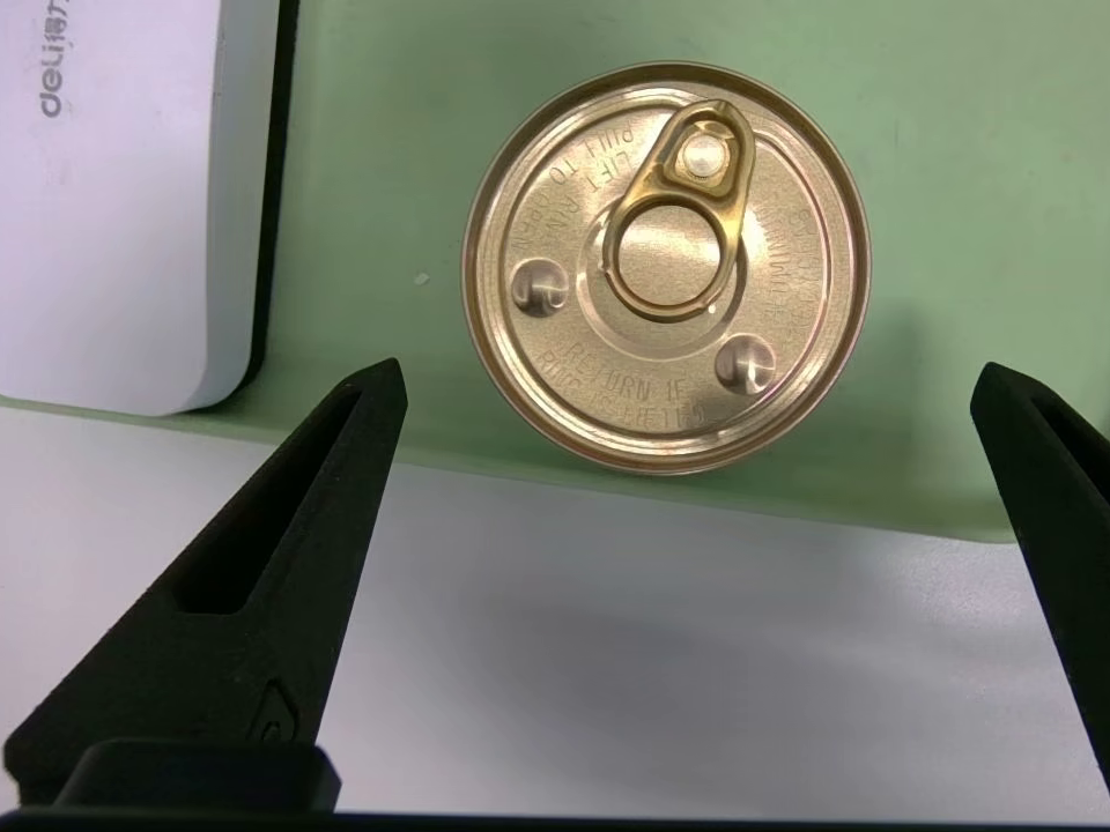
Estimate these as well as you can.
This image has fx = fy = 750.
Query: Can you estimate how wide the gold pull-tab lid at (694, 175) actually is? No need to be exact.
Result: about 2 cm
